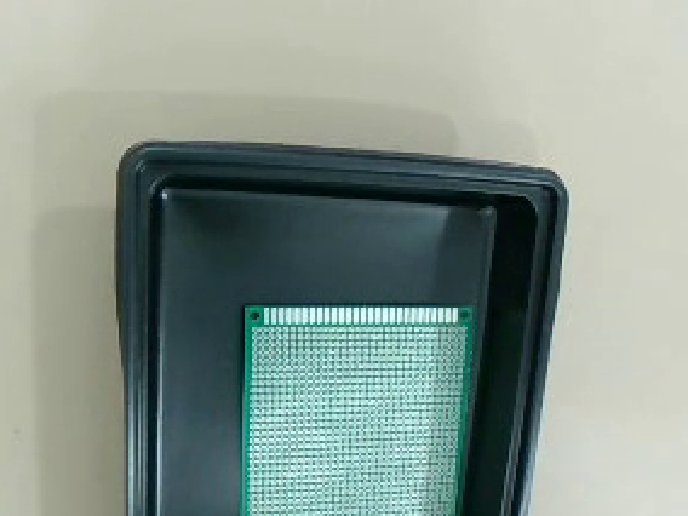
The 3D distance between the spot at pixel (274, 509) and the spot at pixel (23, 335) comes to 10.4cm.
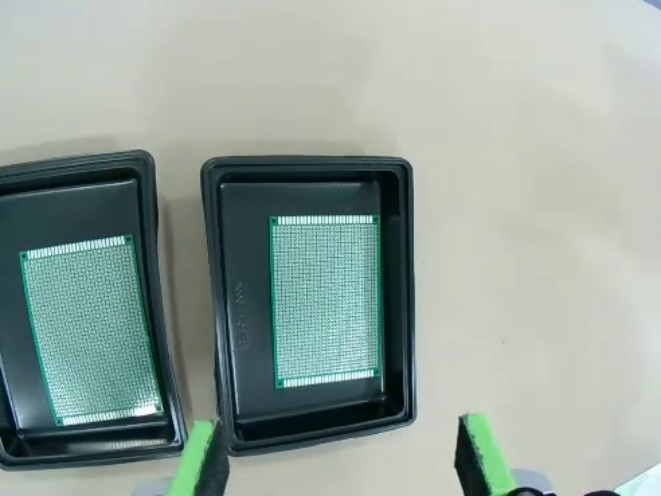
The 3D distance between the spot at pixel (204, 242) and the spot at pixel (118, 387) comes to 11.3cm.
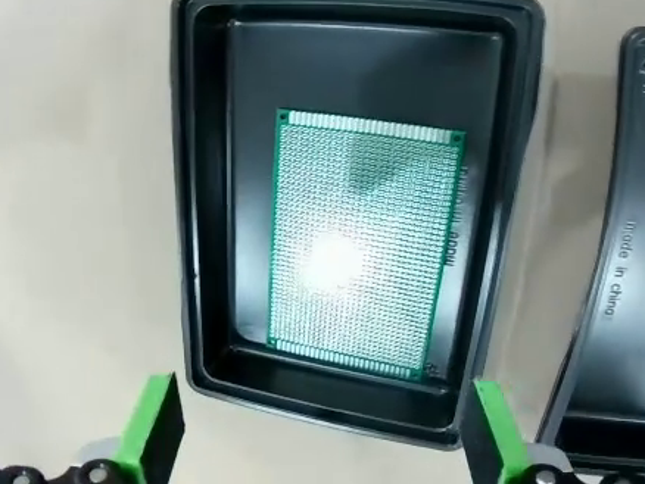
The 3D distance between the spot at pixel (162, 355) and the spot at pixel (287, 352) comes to 7.9cm.
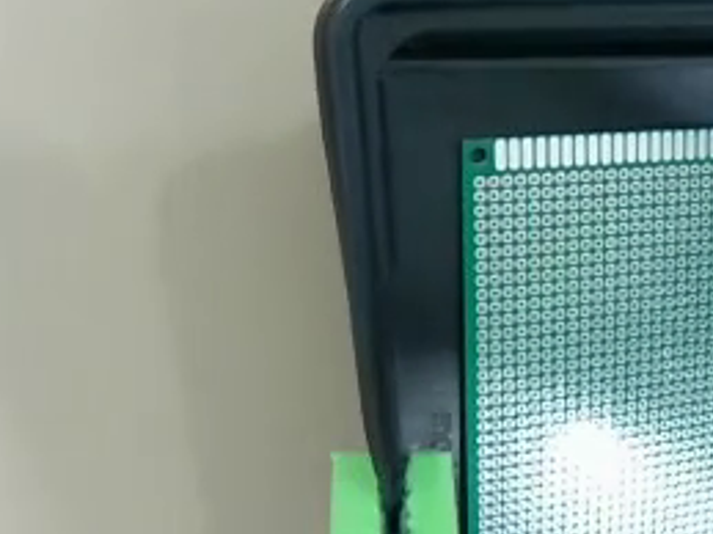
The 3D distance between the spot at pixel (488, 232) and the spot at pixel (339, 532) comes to 5.7cm.
